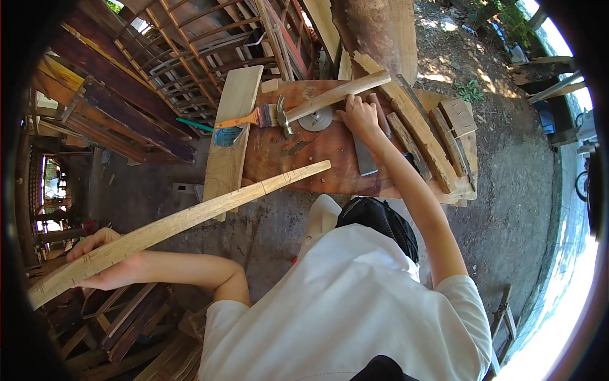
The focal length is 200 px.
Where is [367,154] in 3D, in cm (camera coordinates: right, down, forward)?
(15.2, -9.8, 46.7)

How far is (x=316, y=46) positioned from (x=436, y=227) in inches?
67.02

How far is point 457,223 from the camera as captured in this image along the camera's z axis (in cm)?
118.4

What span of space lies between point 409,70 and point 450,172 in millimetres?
997

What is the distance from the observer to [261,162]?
1.743ft

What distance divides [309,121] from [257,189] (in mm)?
307

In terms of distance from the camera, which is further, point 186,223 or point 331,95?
point 331,95

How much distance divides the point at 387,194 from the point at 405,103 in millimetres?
246

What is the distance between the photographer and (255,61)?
0.834 m

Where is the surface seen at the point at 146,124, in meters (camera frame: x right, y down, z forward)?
(-1.218, -0.525, 1.023)

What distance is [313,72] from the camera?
1.397 m

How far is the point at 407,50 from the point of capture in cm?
80.0

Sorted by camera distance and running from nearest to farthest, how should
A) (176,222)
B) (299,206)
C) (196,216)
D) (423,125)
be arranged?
(176,222) < (196,216) < (423,125) < (299,206)

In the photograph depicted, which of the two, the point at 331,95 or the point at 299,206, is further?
the point at 299,206

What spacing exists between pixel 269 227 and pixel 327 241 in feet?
3.796

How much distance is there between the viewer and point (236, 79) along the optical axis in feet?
1.705

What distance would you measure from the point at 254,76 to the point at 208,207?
18.73 inches

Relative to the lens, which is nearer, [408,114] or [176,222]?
[176,222]

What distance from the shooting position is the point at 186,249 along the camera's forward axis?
1.682 meters

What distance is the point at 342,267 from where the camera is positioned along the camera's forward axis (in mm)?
291

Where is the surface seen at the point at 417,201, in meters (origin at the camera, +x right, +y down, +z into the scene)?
(0.211, 0.014, 0.329)

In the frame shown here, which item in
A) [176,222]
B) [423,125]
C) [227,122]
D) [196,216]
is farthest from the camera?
[227,122]

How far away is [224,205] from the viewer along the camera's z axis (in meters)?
0.225
